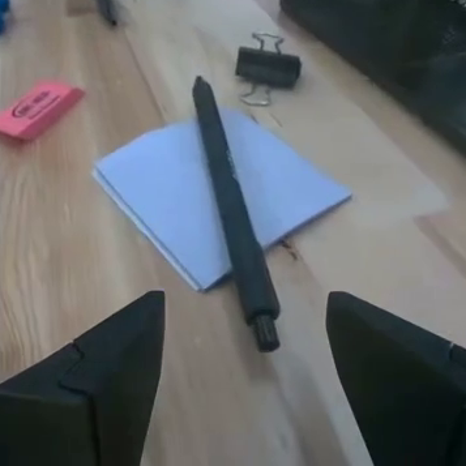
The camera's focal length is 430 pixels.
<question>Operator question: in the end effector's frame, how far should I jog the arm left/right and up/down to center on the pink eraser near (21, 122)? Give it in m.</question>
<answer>0.097m to the left, then 0.035m up</answer>
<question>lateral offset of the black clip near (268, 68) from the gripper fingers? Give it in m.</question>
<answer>0.021m to the right</answer>
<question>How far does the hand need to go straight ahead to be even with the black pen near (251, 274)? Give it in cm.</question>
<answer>~2.0cm</answer>
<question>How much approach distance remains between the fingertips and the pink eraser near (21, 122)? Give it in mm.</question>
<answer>~106mm</answer>
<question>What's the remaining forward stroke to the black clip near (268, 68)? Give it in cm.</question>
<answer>~14.3cm</answer>
